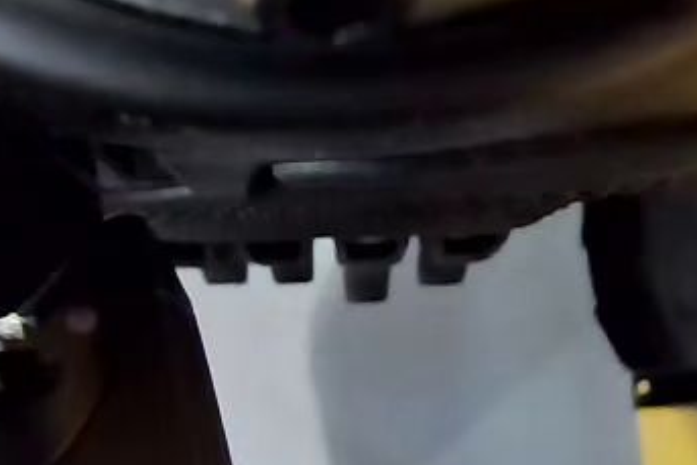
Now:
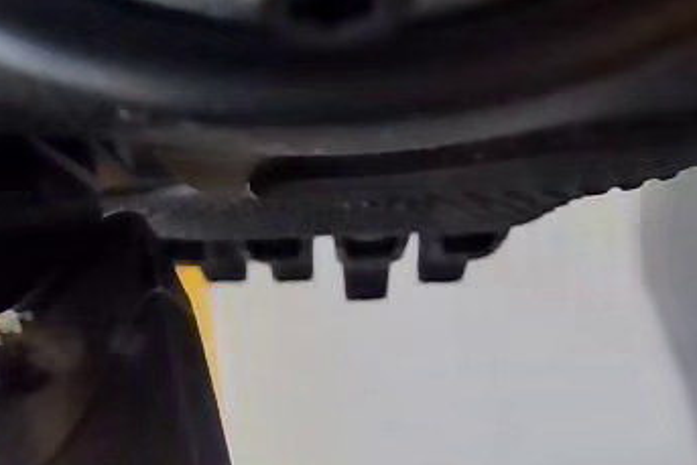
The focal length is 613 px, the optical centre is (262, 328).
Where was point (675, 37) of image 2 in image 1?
on the gripper
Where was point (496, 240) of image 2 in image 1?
on the gripper
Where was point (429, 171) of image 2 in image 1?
on the gripper
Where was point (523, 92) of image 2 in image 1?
on the gripper
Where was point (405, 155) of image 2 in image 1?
on the gripper
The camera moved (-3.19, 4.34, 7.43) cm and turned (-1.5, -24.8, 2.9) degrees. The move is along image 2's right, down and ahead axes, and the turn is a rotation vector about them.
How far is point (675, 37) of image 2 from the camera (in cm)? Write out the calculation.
In image 1: it moves with the camera, so can't triangulate
Depth by eye ≈ 5.0 cm
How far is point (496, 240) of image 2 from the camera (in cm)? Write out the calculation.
In image 1: it moves with the camera, so can't triangulate
Depth by eye ≈ 8.9 cm
